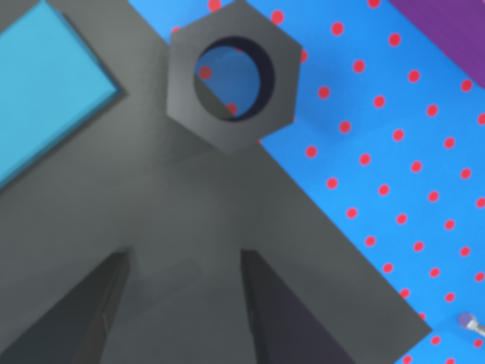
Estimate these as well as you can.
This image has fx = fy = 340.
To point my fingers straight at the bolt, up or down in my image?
Shift down.

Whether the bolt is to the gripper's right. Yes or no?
yes

